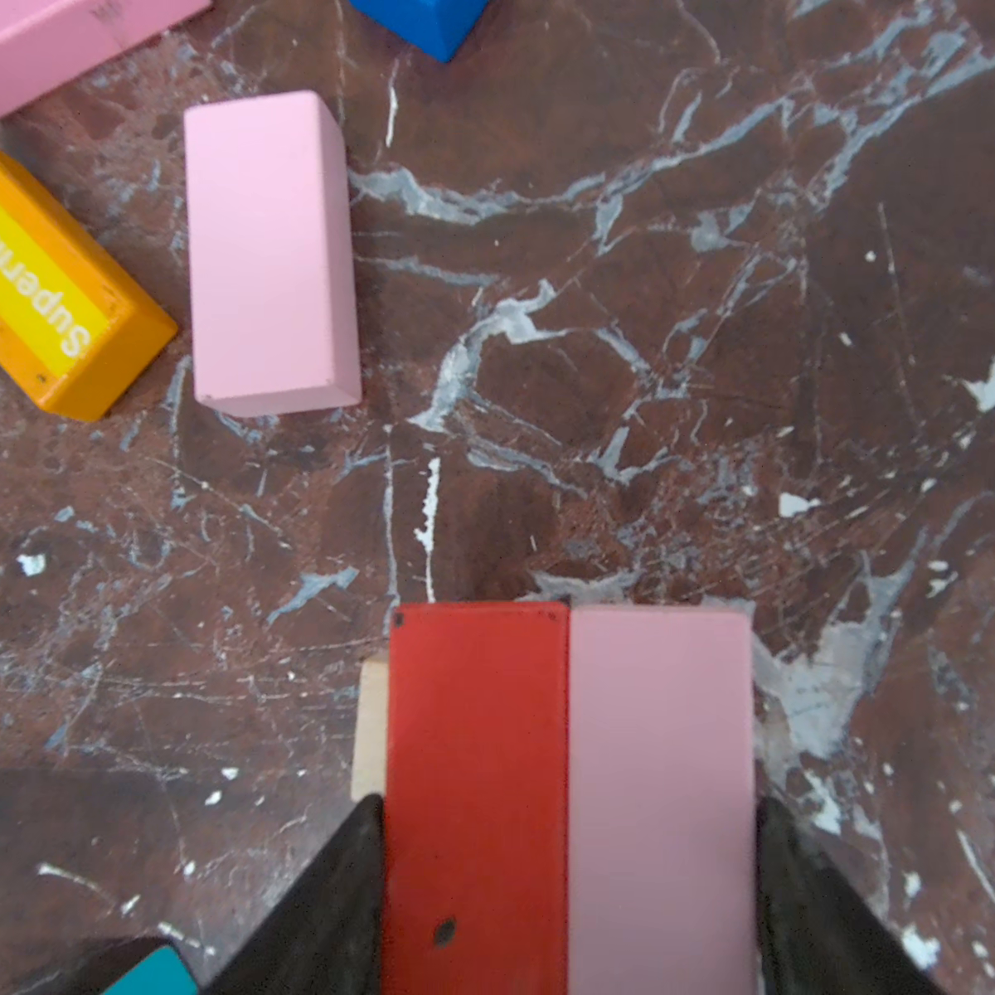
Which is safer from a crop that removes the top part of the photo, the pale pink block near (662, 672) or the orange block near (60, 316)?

The pale pink block

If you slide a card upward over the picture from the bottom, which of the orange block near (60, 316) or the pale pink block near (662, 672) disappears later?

The orange block

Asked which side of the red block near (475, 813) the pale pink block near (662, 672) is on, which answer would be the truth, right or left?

Right

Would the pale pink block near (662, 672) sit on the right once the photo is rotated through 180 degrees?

No

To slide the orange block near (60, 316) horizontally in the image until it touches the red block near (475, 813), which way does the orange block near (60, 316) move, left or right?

Right

